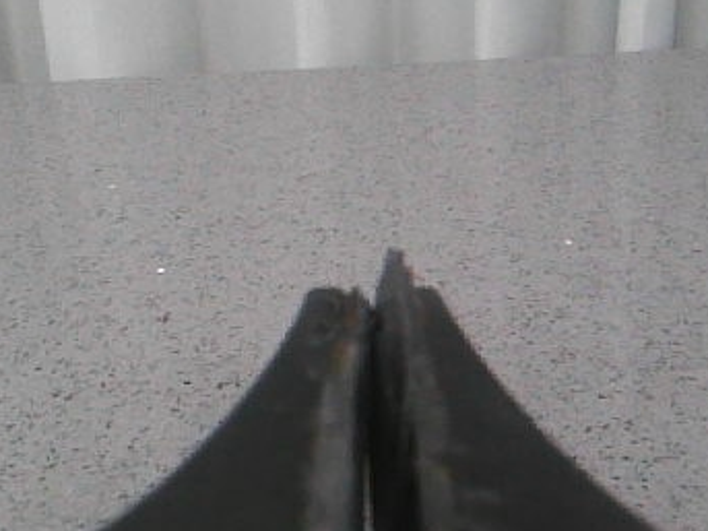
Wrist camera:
Operator: Camera distance of the spot at pixel column 325, row 310? Roughly is fine.
Robot: 11 centimetres.
Operator: please estimate depth for the spot at pixel column 73, row 172
Roughly is fine.
Robot: 60 centimetres.
Operator: Tell me which of the spot at pixel column 259, row 184 and the spot at pixel column 512, row 40 is more distant from the lens.
Robot: The spot at pixel column 512, row 40.
Operator: Find the distance between the spot at pixel column 259, row 184 and the spot at pixel column 56, row 277. Roughly is fine.
Robot: 13 centimetres.
Operator: Under 100 centimetres from the camera, the spot at pixel column 197, row 339?
Robot: Yes.
Operator: The spot at pixel column 56, row 277 nearer to the lens than the spot at pixel column 529, row 77?
Robot: Yes.
